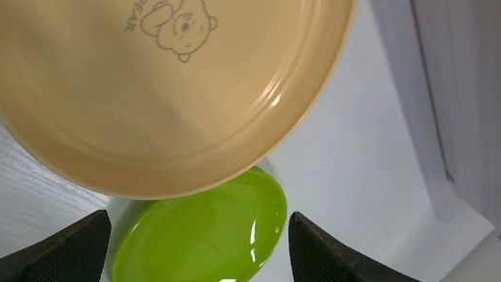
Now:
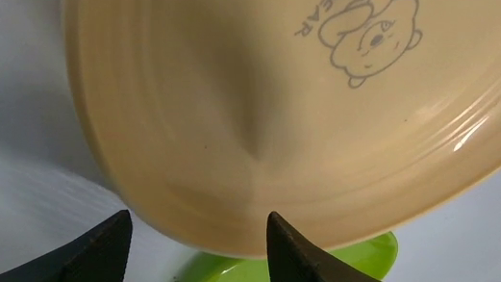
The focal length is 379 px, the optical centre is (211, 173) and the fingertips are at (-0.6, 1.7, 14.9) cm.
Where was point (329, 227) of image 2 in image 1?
[212, 168]
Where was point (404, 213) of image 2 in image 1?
[265, 147]
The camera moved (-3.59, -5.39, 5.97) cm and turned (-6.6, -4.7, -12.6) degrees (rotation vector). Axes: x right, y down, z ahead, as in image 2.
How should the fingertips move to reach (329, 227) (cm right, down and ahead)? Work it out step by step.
Match in image 1: (212, 168)
Lens distortion: small
Corrected for the turn = (212, 168) rotated by (6.6, 4.7, 12.6) degrees = (249, 128)
Parallax in y = 128 - 227 = -99 px
Pixels from centre = 128 - 173 = -45 px
Depth = (focal length × move down - pixels from centre × move ahead) / parallax = (379 × (-5.39) - (-45) × 5.97) / (-99) = (-2042.81 - (-268.65)) / (-99) = -1774.16 / (-99) = 17.9 cm
Right of the camera = (x - centre x) × depth / focal length = (329 - 211) × 17.9 / 379 = 5.6 cm
Down from the camera = (y - centre y) × depth / focal length = (227 - 173) × 17.9 / 379 = 2.6 cm
Offset = (right, down, depth) - fingertips = (5.6, 2.6, 17.9) - (-0.6, 1.7, 14.9) = (6.2, 0.9, 3.0) cm
Between the fingers? no
